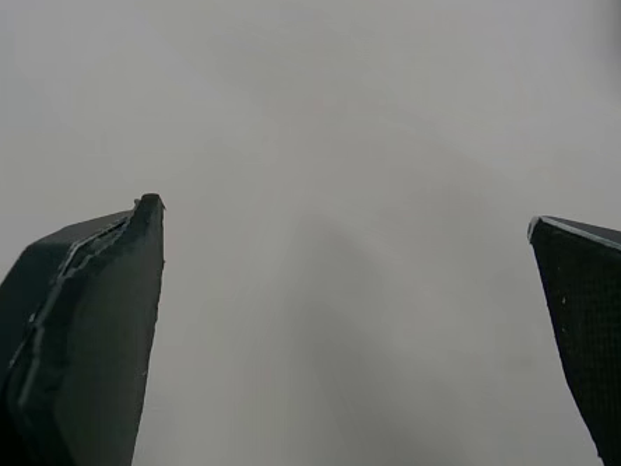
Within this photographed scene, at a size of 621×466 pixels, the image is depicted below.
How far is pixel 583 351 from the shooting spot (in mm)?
80

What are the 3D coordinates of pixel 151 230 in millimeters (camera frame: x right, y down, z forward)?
(-25, 0, 87)

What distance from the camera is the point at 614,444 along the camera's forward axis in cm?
7.2

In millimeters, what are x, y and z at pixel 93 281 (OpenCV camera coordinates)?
(-26, 6, 64)

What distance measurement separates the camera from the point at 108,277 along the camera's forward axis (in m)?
0.07

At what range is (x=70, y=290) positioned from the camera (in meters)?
0.06

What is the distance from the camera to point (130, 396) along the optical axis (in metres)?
0.08

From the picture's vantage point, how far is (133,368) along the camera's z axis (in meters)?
0.08

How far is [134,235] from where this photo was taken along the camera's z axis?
0.08m

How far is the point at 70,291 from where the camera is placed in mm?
62

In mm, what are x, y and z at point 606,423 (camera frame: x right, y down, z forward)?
(41, 26, 74)

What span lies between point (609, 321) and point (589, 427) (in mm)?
17

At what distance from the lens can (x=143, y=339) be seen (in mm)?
83
